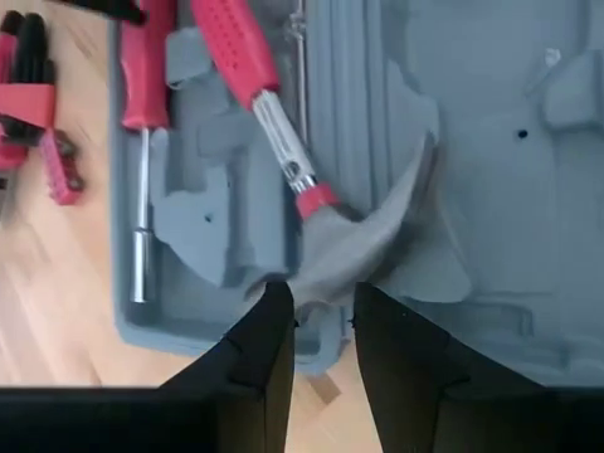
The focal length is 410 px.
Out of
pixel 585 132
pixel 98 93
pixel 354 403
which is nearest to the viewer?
pixel 585 132

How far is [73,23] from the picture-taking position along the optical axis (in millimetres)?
263

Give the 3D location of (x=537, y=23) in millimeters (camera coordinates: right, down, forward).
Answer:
(67, -58, 117)

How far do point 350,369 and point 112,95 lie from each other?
0.554 ft

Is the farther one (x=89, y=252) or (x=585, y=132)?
(x=89, y=252)

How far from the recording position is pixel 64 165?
254 mm

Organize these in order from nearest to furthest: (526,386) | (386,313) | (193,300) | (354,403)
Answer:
1. (526,386)
2. (386,313)
3. (354,403)
4. (193,300)

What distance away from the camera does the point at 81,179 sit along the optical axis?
25.5 cm

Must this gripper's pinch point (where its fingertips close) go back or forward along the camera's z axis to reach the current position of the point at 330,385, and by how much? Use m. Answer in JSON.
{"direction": "forward", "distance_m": 0.050}

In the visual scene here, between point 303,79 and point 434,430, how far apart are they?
0.115 m

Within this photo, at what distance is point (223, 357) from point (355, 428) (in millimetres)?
111

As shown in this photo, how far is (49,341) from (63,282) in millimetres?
46

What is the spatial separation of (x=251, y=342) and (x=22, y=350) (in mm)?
313

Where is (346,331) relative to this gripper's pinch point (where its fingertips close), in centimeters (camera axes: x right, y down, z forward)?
(0.7, 1.4, 2.4)

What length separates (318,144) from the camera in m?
0.134

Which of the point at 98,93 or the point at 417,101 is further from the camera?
the point at 98,93

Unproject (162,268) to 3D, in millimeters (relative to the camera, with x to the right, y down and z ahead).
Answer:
(-68, 20, 196)

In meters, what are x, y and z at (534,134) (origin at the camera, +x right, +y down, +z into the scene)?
(0.066, -0.026, 0.116)

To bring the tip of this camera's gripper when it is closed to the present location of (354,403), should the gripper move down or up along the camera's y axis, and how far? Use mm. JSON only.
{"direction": "down", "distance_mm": 47}

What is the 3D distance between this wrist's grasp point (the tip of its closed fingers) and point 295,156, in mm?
49

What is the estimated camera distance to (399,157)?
0.126 meters

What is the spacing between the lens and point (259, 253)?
0.158m

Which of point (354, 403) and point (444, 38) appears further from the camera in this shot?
point (354, 403)

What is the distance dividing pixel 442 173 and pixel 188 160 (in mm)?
116

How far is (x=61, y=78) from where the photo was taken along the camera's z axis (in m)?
0.270

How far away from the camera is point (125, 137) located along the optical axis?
7.77 inches

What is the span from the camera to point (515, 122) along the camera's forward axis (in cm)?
11.8
